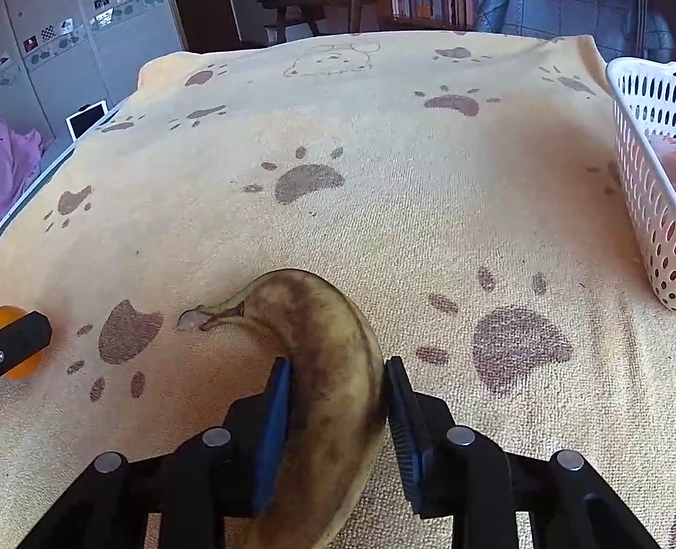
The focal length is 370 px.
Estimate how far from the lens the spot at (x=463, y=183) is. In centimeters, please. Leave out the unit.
20.7
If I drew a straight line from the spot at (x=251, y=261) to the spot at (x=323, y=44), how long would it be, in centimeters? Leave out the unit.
37.3
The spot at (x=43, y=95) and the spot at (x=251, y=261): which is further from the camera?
spot at (x=43, y=95)
